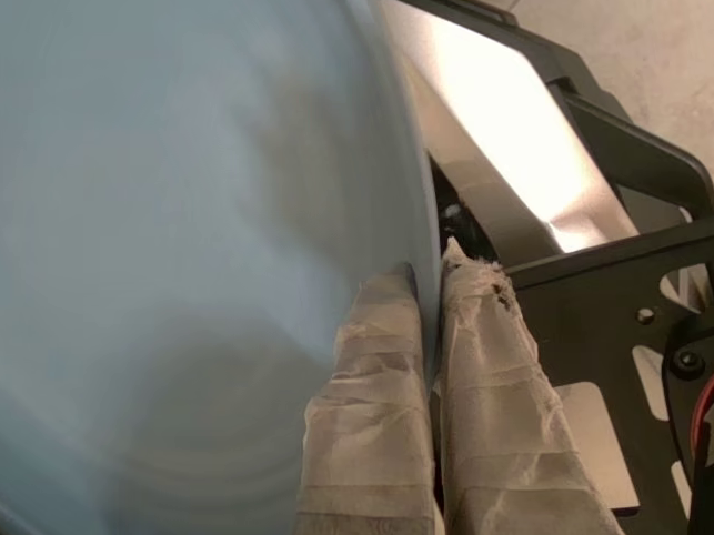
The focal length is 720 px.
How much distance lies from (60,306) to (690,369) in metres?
0.22

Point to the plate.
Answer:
(68, 249)

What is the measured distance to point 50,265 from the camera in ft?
0.69

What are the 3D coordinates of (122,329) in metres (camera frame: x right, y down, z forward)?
(-0.069, 0.018, 0.210)

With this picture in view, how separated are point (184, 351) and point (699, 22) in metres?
0.58

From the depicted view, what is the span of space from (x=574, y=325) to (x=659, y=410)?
0.150 feet

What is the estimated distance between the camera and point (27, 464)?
0.684 feet

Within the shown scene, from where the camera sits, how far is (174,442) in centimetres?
20.7

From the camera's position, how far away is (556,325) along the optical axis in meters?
0.27

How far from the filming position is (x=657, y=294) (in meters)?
0.25

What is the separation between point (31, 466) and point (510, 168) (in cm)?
34.9

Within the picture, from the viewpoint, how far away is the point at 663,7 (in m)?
0.62

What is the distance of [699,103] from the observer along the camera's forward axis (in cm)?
63.4

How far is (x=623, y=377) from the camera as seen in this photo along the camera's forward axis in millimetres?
264

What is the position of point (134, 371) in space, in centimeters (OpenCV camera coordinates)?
(-6.6, 3.1, 21.0)
